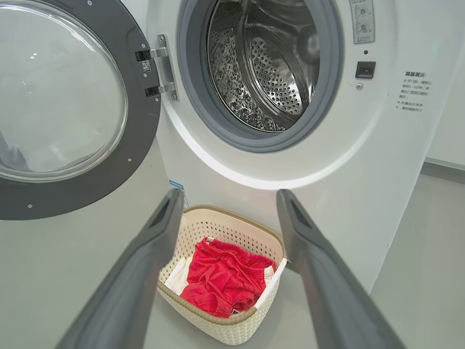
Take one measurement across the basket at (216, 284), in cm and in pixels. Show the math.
Actual span ≈ 24.0 cm
Opposite edges: (200, 328), (243, 217)
Span in the image = √((243 − 200)² + (328 − 217)²) = 119 px
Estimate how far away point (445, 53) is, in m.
0.244
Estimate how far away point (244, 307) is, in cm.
48.3
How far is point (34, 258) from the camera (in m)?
0.705
